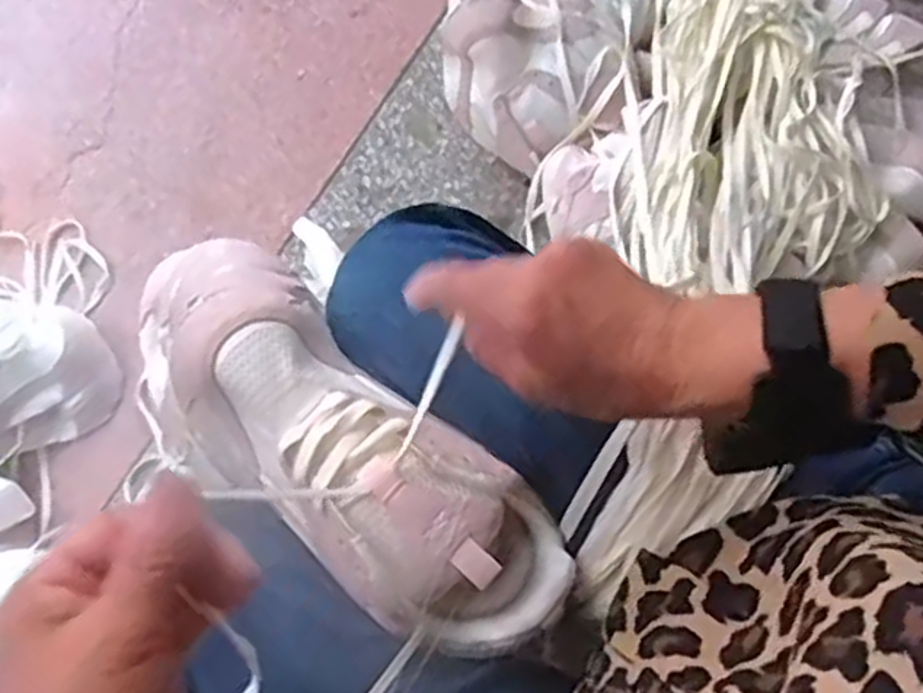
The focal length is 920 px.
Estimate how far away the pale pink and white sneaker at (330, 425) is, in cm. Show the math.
Edge pixels: (148, 278), (540, 632)
Real size across the view ≈ 29.1 cm
Apparent size = √((540 − 148)² + (632 − 278)²) = 528 px
Depth = focal length × real size / apparent size = 920 × 29.1 / 528 = 50.7 cm
